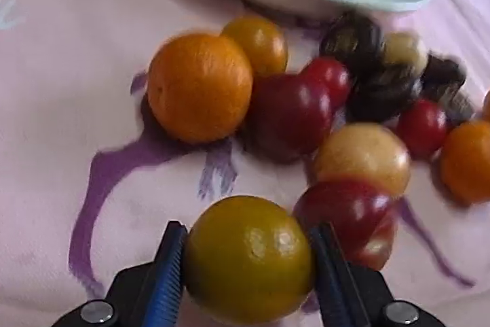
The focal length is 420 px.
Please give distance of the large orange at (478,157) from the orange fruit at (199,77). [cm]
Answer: Around 14.8 centimetres.
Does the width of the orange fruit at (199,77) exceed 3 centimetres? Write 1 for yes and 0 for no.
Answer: 1
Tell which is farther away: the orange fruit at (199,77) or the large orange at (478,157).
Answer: The large orange is further.
